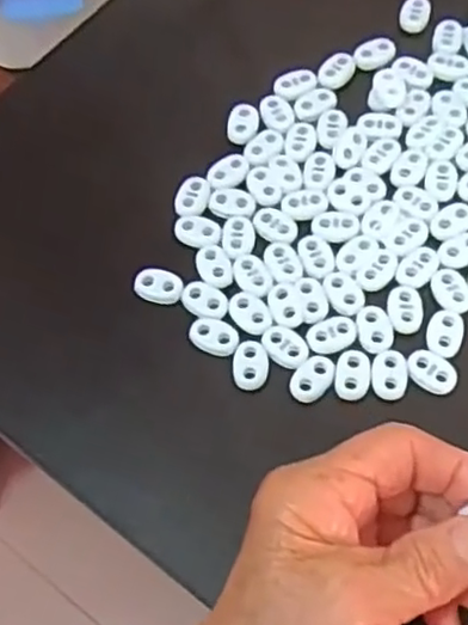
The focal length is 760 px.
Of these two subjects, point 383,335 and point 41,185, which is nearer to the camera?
point 383,335

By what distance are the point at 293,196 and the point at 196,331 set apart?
0.085 m

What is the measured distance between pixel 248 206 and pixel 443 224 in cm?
9.2

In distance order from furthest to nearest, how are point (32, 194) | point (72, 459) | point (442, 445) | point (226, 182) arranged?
point (32, 194)
point (226, 182)
point (72, 459)
point (442, 445)

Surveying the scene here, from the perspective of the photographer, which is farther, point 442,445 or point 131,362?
point 131,362

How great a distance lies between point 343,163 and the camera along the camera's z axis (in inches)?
15.02

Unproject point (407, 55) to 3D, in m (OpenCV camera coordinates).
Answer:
(0.091, -0.133, 0.413)

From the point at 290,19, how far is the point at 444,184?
0.445 feet

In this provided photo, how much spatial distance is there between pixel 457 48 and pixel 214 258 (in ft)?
0.583

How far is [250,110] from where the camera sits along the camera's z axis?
0.402 metres

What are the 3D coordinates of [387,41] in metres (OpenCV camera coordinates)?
(0.081, -0.141, 0.416)

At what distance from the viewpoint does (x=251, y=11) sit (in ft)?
1.449

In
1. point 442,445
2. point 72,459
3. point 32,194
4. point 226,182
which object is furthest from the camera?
point 32,194

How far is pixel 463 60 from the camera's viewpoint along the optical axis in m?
0.408

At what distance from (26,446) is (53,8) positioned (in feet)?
1.575

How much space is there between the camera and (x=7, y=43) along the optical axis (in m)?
0.685

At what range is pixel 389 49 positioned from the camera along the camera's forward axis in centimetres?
41.6

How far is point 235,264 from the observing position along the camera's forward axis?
14.09 inches

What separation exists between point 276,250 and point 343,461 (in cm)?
14.9

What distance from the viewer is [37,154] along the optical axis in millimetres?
431

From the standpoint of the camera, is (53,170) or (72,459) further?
(53,170)

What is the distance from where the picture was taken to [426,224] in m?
0.361

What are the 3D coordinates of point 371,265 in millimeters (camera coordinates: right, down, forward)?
(63, -21, 352)
